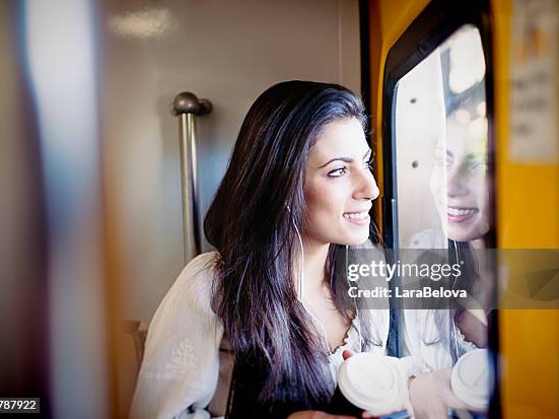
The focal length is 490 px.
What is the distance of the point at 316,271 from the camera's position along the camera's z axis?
0.79 metres

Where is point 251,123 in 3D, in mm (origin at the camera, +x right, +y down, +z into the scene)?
(-45, -138, 785)

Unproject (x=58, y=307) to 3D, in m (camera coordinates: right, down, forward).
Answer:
(-0.38, 0.17, 0.84)

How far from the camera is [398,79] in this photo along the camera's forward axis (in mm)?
779

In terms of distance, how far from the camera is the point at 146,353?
805 mm

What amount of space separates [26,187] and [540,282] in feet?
2.81

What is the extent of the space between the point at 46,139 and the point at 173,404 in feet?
1.60

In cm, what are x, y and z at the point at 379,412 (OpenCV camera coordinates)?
(16, 33, 79)

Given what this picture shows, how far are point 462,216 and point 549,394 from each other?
0.30m

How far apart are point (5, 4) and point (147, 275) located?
1.67 feet

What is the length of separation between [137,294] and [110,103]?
0.32m

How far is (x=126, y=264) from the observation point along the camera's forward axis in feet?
2.69

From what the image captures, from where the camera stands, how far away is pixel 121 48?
2.70 ft

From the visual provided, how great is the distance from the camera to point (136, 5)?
32.7 inches

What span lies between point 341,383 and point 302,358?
0.24 feet

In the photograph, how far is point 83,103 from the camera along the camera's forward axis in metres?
0.82

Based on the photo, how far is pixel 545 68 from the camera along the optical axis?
0.73m

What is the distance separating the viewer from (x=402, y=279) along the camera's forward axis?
804mm
